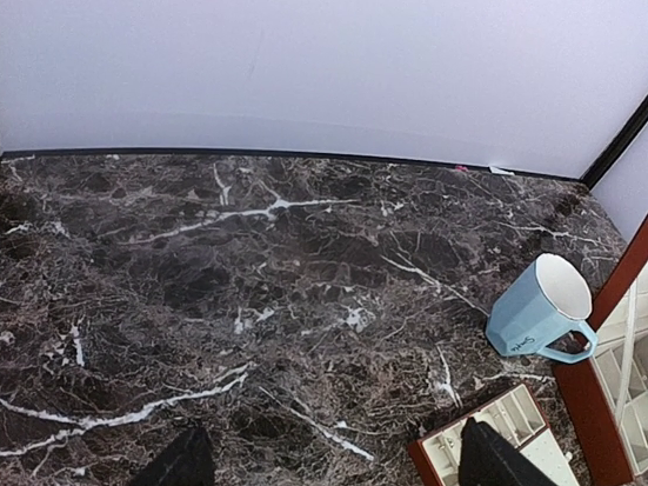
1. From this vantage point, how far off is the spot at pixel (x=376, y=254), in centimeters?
I'd estimate 46.6 centimeters.
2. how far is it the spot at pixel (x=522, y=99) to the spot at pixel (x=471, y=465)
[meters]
Approximately 0.666 meters.
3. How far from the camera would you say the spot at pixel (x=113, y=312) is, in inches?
About 12.8 inches from the camera.
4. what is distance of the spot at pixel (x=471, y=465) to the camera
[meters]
The depth is 0.081 meters.
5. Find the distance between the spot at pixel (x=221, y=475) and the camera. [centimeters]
27.1 centimeters.
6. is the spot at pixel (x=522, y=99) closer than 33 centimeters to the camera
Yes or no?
no
